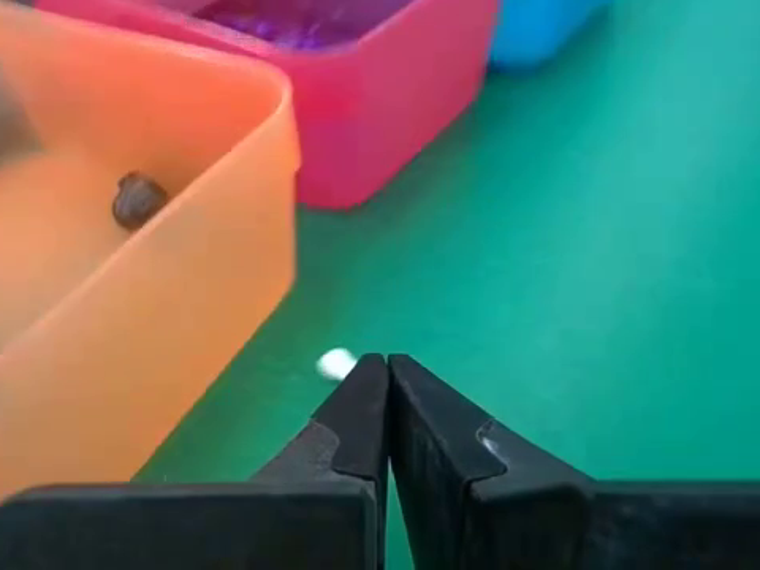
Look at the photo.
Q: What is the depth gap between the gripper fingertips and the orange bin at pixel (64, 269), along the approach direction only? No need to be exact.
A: 13 cm
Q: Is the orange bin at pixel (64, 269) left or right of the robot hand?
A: left
